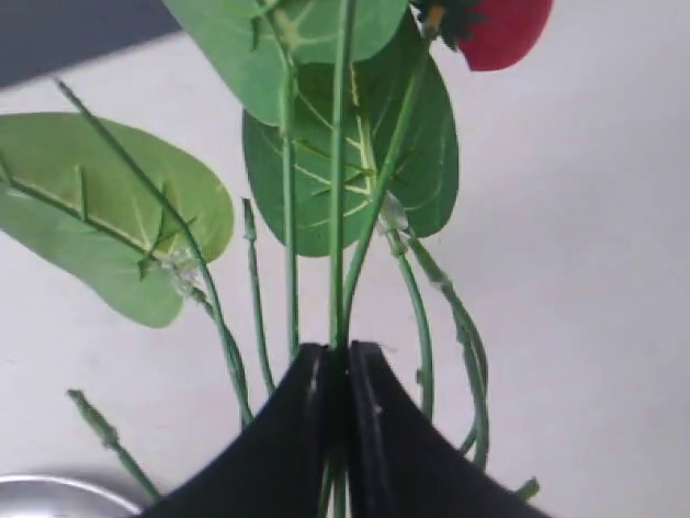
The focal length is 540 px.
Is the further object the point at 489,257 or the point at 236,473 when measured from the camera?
the point at 489,257

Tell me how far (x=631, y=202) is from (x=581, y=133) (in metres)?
0.06

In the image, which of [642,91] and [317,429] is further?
[642,91]

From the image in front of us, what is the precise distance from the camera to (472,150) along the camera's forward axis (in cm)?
36.6

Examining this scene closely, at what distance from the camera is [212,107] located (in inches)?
15.04

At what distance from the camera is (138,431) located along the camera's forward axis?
30.7 centimetres

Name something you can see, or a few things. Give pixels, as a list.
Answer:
- flower (343, 161)

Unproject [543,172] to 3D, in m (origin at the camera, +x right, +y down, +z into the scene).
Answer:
(0.131, -0.057, 0.358)

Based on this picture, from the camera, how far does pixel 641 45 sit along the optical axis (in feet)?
1.27

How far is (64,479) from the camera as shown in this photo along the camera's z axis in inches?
11.69

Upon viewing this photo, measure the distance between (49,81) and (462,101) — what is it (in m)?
0.30

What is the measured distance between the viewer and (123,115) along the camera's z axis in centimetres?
38.5

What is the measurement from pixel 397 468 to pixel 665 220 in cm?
32.6

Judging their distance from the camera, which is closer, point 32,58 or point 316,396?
point 316,396

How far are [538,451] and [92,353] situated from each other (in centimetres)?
25.8

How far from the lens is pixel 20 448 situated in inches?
12.09

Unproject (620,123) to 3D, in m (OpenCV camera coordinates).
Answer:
(0.185, -0.091, 0.364)

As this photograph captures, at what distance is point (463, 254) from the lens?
1.113ft
